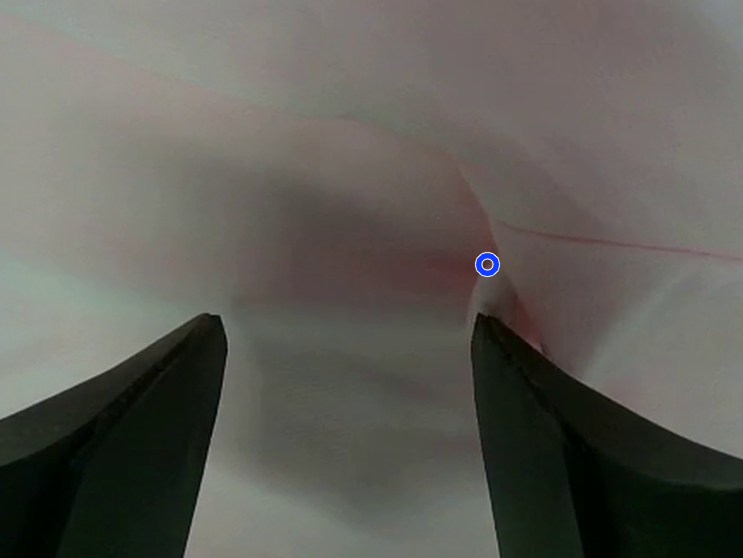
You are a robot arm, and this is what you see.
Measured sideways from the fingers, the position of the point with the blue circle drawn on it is 3 centimeters to the right.
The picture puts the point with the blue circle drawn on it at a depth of 15 centimeters.
